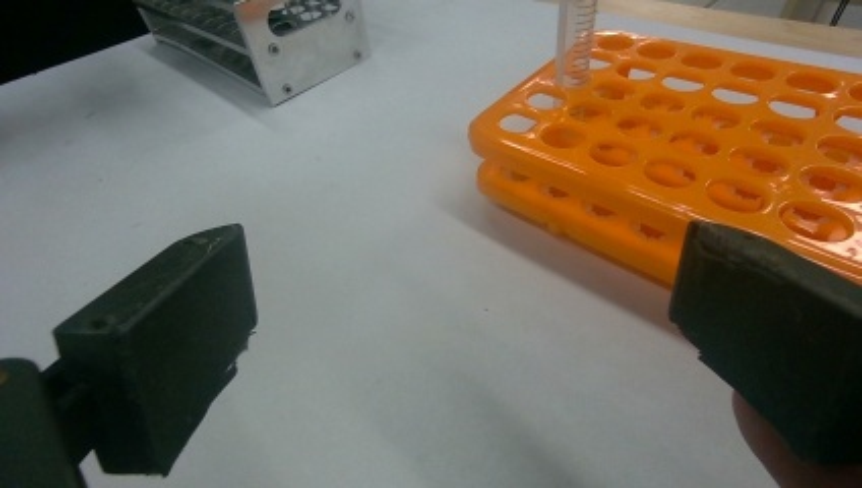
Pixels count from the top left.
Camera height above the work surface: 16 centimetres
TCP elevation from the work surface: 7 centimetres
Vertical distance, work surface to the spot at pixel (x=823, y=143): 5 centimetres
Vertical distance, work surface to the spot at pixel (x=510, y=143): 5 centimetres
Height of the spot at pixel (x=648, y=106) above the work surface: 5 centimetres
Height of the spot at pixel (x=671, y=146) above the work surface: 5 centimetres
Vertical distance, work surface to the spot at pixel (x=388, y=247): 0 centimetres
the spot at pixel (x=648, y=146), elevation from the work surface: 5 centimetres
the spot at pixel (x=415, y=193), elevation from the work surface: 0 centimetres
